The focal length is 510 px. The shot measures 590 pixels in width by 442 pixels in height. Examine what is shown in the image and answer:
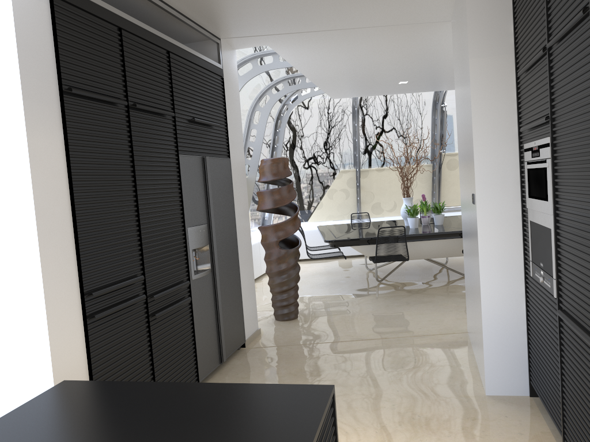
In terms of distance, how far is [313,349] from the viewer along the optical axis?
4.67 metres

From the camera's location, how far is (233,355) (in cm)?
468

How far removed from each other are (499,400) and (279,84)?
20.8ft

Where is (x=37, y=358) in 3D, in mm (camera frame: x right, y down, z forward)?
(-1233, 659, 2449)

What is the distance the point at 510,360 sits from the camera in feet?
11.1

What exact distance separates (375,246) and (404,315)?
1.54 meters

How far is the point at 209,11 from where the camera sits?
3960 millimetres

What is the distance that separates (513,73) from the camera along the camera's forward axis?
10.7 feet

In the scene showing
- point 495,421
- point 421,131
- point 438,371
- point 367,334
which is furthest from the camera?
point 421,131

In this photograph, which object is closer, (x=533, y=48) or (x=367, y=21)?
(x=533, y=48)

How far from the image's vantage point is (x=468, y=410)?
128 inches

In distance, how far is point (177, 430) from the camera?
141 cm

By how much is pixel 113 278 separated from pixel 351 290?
4.54 metres

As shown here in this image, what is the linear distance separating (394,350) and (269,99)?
505cm

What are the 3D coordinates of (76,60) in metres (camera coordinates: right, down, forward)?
(-1.17, -0.86, 2.73)

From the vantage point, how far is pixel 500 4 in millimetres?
3228

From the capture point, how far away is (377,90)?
801cm

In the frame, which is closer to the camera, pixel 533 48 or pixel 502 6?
pixel 533 48

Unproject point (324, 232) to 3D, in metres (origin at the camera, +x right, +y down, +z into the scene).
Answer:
(0.46, 0.17, 7.84)

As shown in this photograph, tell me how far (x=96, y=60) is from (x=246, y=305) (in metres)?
2.81

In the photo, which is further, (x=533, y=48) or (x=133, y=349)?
(x=133, y=349)

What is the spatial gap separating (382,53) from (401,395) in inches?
148

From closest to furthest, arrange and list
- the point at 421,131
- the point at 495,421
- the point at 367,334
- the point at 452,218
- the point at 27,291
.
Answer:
the point at 27,291, the point at 495,421, the point at 367,334, the point at 452,218, the point at 421,131
